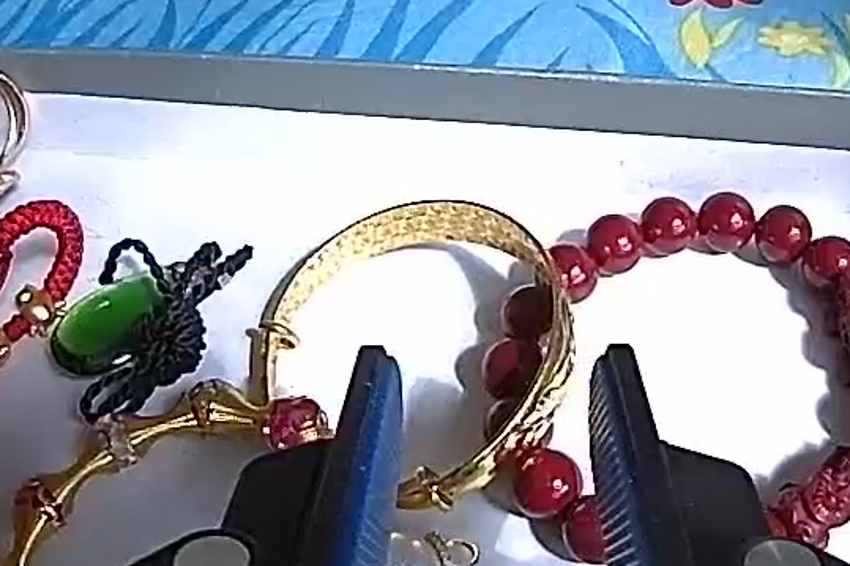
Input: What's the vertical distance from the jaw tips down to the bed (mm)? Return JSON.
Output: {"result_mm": 37}
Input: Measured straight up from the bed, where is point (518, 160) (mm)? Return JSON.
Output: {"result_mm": 16}
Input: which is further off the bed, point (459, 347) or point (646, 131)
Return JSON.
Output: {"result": "point (646, 131)"}
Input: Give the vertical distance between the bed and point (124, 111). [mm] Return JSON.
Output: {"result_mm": 20}
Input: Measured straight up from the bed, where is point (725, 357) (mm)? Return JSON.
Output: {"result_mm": 0}
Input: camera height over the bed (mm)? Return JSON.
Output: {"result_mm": 150}
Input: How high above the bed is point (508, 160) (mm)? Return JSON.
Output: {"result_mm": 16}
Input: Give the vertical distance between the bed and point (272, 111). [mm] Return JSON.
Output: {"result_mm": 21}
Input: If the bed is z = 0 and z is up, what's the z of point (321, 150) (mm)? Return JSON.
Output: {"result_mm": 15}
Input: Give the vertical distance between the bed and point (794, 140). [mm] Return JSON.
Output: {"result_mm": 22}
